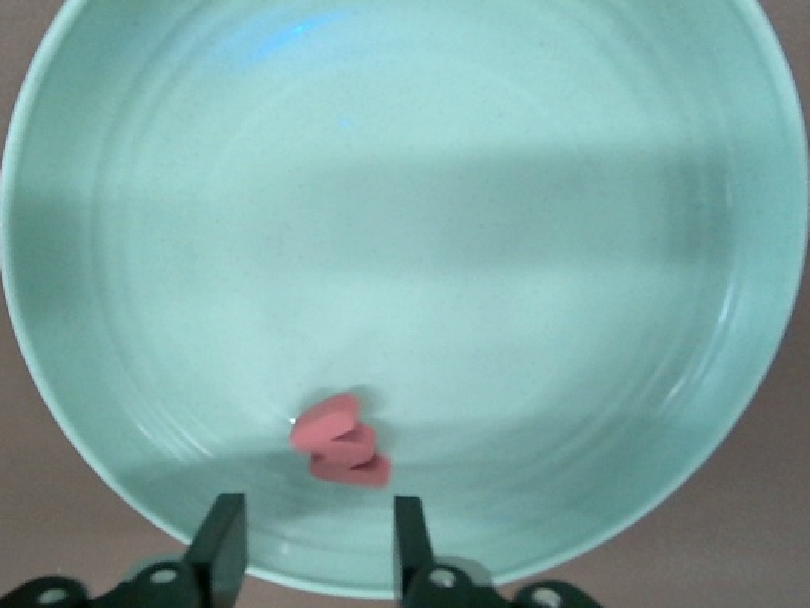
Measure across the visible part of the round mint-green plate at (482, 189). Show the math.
True size ~ 19.5 cm
Edge pixels: (3, 270), (800, 270)
Apparent size = 800 - 3 = 797 px
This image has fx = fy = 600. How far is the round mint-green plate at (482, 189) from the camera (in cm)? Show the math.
Depth = focal length * true size / apparent size = 600 * 19.5 / 797 = 14.7 cm
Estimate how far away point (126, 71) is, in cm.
14.1
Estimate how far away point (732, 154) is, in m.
0.143
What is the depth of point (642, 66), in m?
0.142
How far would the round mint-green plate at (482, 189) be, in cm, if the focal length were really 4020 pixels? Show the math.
Depth = focal length * true size / apparent size = 4020 * 19.5 / 797 = 98.4 cm
